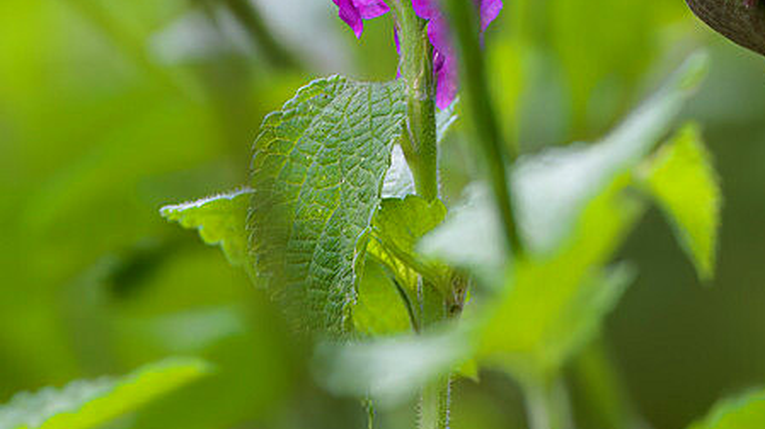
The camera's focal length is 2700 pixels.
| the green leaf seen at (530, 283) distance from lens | 32.6 centimeters. |
